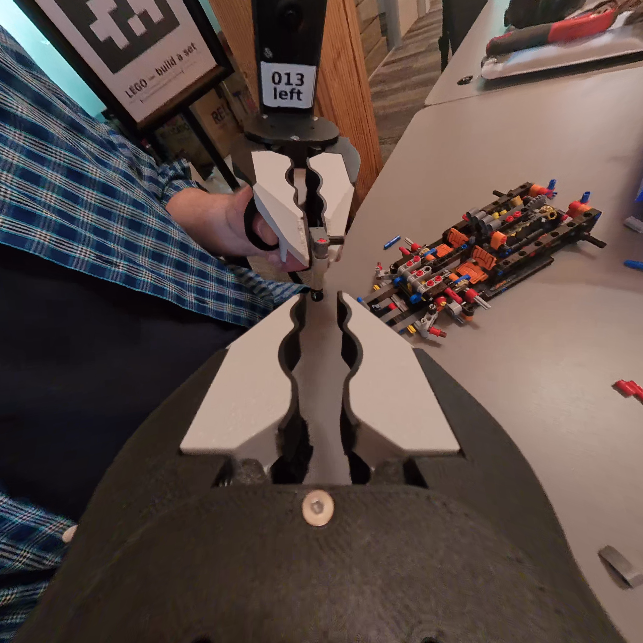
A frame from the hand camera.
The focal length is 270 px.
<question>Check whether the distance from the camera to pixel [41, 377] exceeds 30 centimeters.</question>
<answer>no</answer>
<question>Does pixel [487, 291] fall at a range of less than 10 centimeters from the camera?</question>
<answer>no</answer>
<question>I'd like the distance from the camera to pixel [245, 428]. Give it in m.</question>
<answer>0.067 meters</answer>
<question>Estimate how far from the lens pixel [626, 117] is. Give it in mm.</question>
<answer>312 millimeters</answer>
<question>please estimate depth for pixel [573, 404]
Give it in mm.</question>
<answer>186 millimeters</answer>
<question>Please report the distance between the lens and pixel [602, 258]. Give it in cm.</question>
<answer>23.3 centimeters</answer>
